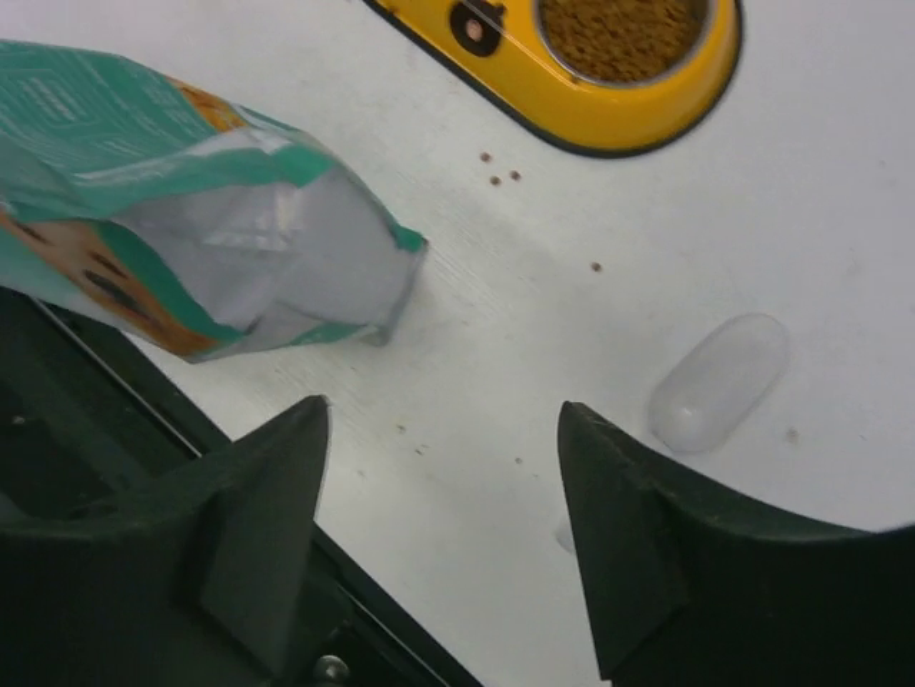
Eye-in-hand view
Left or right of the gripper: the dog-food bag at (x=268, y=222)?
Left.
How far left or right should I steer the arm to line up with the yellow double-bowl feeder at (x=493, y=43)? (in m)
0.034 m right.
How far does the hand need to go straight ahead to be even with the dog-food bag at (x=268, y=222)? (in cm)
9.3 cm.
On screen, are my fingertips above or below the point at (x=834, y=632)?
Above.
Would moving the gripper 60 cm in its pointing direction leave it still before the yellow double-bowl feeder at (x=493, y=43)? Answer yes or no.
No.
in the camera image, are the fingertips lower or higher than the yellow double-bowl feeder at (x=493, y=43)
Lower.
